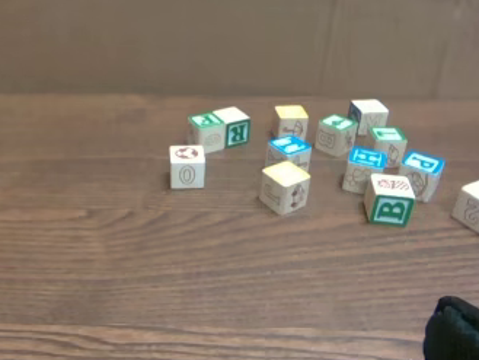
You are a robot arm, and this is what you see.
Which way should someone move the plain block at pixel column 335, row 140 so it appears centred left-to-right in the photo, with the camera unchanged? left
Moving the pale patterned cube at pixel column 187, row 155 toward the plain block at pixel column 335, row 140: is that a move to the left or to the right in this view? right
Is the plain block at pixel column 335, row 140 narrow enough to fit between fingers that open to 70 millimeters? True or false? True
